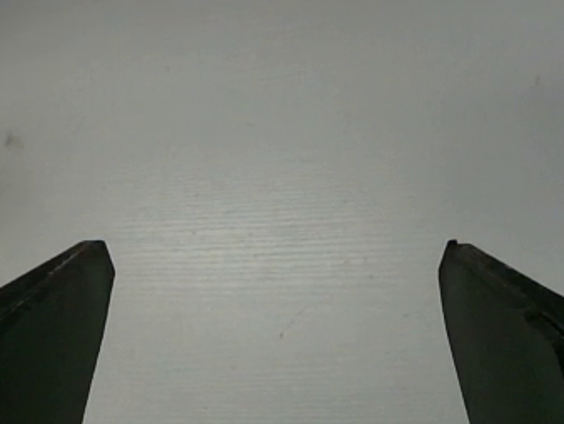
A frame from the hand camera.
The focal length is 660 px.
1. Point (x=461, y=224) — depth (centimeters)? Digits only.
38.0
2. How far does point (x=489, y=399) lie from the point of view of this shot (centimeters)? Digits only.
11.9
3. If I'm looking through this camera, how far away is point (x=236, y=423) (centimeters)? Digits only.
39.5
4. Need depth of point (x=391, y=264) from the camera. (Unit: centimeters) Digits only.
38.8
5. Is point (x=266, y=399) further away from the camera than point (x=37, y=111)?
No.
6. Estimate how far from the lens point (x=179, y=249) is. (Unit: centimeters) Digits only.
43.7
